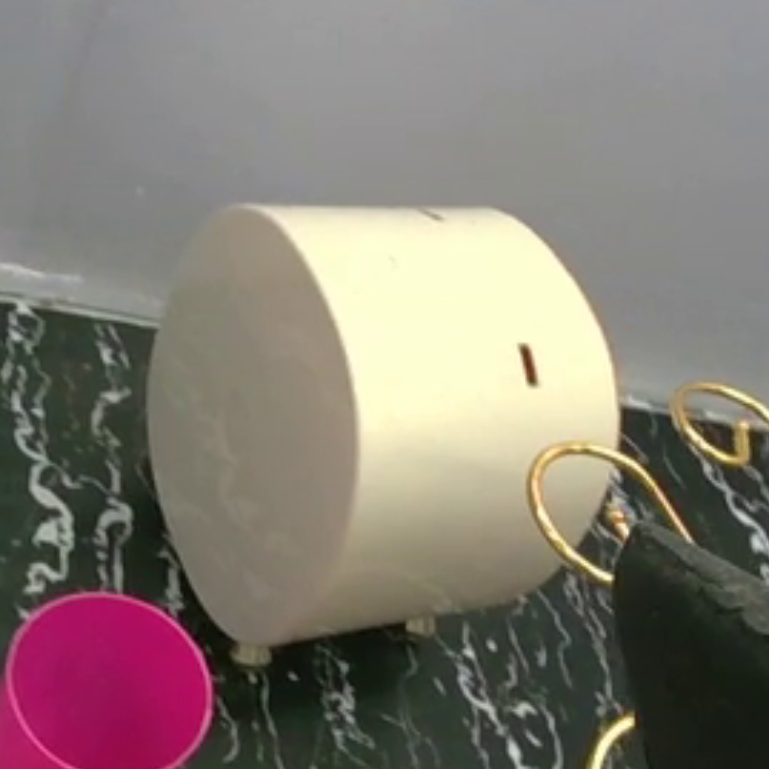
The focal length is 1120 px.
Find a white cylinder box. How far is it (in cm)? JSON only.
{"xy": [367, 373], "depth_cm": 51.5}
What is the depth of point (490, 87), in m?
0.778
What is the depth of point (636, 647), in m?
0.139
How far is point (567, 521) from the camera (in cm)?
59.7
